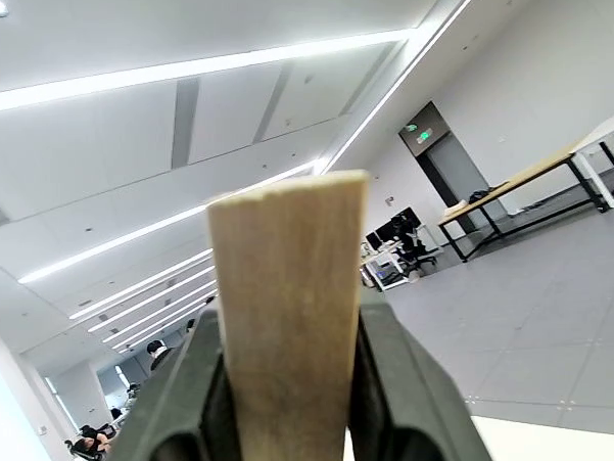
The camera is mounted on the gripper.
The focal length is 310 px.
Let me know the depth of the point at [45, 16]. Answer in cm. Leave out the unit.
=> 159.0
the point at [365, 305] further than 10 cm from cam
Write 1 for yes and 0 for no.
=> 0
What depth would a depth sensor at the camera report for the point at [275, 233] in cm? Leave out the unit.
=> 5.5
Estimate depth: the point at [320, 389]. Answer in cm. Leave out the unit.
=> 6.1
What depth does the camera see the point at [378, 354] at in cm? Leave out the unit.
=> 6.0
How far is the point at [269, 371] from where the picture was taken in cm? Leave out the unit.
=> 5.9
